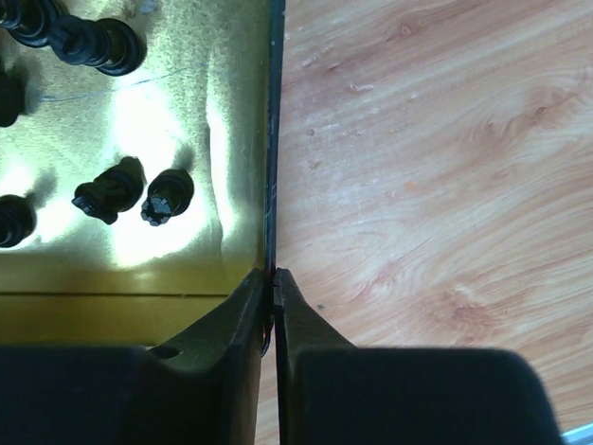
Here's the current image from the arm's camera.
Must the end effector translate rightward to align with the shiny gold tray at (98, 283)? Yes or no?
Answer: No
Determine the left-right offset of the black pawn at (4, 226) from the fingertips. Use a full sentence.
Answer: Laterally, the black pawn at (4, 226) lies away from the gripper tips by 11.3 centimeters left.
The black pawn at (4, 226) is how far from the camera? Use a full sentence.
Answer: Judging by eye, the black pawn at (4, 226) is 17.1 centimeters from the camera.
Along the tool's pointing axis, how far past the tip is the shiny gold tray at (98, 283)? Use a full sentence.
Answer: Moving straight along its axis, the tool tip reaches the level of the shiny gold tray at (98, 283) after 2.0 centimeters.
